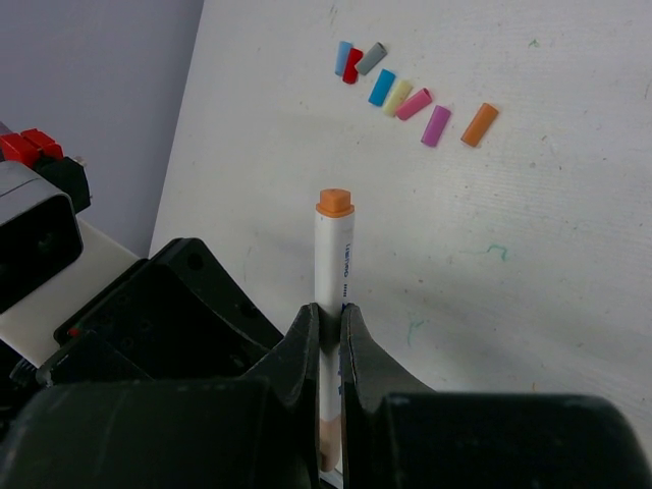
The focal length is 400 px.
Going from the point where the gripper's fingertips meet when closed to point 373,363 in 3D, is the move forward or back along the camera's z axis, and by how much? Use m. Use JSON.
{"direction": "back", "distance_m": 0.058}

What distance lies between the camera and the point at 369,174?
0.362 m

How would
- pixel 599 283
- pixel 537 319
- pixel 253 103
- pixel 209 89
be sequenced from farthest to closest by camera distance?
pixel 209 89
pixel 253 103
pixel 537 319
pixel 599 283

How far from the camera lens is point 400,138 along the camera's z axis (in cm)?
34.3

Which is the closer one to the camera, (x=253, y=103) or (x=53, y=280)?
(x=53, y=280)

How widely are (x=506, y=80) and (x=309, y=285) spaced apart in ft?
0.803

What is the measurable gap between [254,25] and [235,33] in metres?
0.043

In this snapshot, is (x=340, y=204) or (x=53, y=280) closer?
(x=340, y=204)

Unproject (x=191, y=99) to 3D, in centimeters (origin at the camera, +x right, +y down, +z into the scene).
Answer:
(-21.7, -22.9, 60.2)

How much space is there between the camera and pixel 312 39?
0.431 metres

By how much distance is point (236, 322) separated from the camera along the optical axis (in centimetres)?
17.7

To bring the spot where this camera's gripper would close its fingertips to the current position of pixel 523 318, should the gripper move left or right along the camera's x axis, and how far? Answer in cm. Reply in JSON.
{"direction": "right", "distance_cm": 12.7}

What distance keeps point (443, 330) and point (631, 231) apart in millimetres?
136

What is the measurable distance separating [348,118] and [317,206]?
0.280 m

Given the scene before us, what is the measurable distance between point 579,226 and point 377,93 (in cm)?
20.1

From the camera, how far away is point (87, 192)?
0.154 metres

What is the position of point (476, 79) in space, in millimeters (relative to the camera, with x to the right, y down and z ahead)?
(108, -130, 302)

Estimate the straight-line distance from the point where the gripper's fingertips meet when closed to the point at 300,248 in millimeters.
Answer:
267

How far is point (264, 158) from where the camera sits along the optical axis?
46.6cm

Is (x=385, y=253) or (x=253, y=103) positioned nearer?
(x=385, y=253)

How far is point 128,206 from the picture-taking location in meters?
0.655

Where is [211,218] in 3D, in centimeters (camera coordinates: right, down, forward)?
(-16.3, -4.3, 53.1)

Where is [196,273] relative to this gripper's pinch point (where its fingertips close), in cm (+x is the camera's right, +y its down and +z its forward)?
(-5.9, -0.8, 2.6)

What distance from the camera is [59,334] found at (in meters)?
0.151

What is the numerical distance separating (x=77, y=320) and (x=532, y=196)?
268 millimetres

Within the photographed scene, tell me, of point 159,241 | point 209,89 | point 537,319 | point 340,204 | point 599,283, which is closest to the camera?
point 340,204

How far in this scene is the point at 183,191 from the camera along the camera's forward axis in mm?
588
